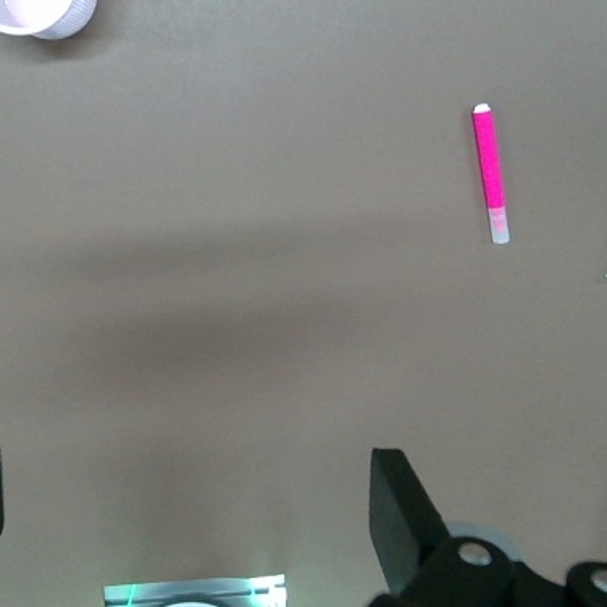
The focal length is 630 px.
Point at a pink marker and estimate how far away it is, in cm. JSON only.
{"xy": [483, 113], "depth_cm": 56.1}
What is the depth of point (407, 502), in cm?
12.2
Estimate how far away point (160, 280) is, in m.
0.59
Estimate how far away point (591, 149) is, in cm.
58.0
